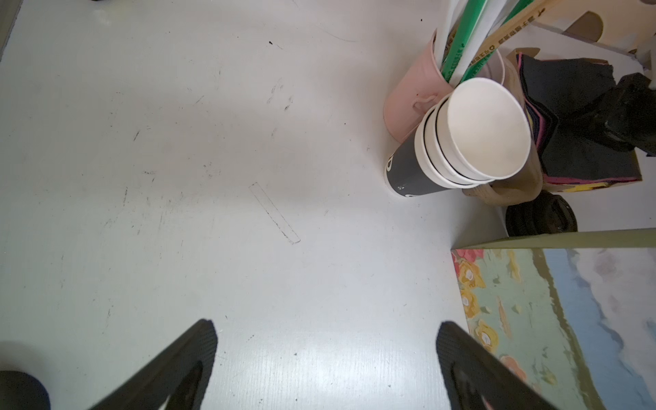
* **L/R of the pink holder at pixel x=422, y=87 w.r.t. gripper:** Right
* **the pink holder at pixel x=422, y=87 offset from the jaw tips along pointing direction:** 226 mm
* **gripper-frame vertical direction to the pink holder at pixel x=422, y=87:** Up
